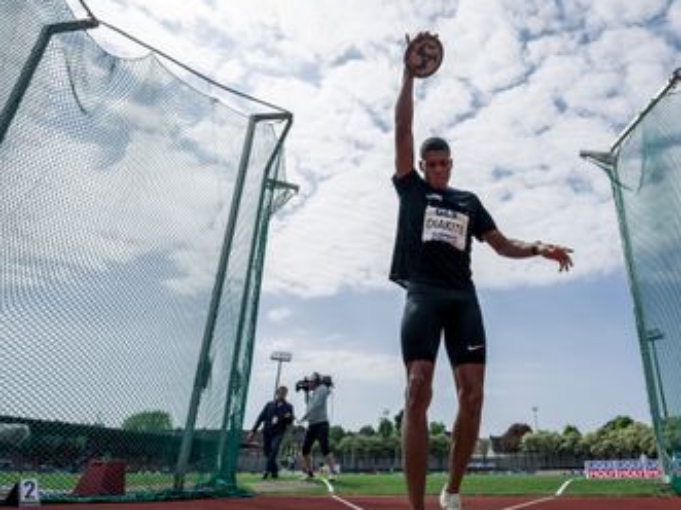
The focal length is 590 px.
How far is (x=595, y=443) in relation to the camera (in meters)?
66.8

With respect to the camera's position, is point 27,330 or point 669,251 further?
point 669,251

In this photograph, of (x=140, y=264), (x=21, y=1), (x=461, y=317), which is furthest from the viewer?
(x=140, y=264)

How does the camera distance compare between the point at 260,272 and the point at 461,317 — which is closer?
the point at 461,317

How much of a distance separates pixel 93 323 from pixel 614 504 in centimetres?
553

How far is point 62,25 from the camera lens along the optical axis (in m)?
5.97

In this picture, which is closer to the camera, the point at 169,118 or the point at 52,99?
the point at 52,99

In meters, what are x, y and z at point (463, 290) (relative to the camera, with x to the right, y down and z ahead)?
(0.67, 0.19, 3.07)

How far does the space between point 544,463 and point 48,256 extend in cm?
7839

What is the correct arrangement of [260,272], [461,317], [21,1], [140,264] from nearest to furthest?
[461,317] → [21,1] → [140,264] → [260,272]

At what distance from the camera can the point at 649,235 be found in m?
8.26

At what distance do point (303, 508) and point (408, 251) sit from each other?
3505 millimetres

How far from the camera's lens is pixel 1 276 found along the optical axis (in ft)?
19.0

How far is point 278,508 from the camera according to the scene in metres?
5.78

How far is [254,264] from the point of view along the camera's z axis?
331 inches

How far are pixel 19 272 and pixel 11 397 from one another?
1127 mm

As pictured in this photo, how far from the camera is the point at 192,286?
7.76 m

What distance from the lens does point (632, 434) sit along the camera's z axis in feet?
197

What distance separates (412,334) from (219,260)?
5374mm

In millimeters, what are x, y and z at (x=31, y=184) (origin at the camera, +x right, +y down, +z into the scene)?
(-2758, -679, 6011)

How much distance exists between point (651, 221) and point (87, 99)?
7519 millimetres

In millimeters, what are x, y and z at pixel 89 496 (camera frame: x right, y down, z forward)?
(-2433, 2412, 6654)

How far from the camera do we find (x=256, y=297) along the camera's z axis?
838 centimetres
